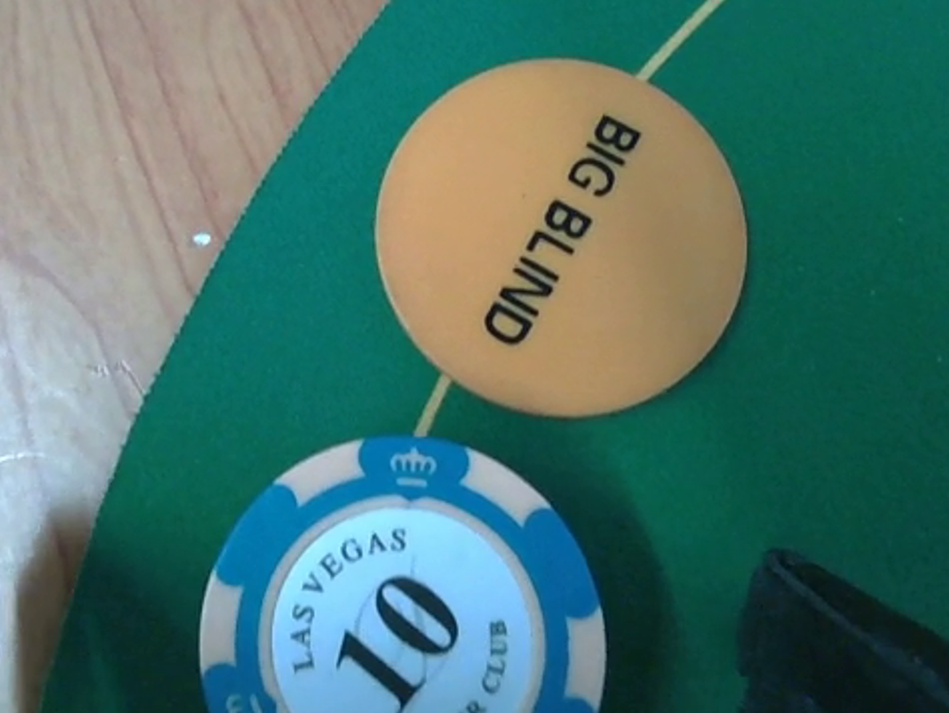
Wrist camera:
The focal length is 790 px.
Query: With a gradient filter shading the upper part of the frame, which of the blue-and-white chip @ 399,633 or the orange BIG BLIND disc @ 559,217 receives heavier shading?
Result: the orange BIG BLIND disc
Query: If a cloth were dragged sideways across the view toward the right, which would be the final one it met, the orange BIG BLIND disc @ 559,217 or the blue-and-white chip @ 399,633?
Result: the orange BIG BLIND disc
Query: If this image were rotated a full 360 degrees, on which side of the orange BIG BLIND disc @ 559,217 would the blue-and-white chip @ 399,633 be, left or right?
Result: left
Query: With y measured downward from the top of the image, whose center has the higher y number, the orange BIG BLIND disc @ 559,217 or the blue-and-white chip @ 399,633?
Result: the blue-and-white chip
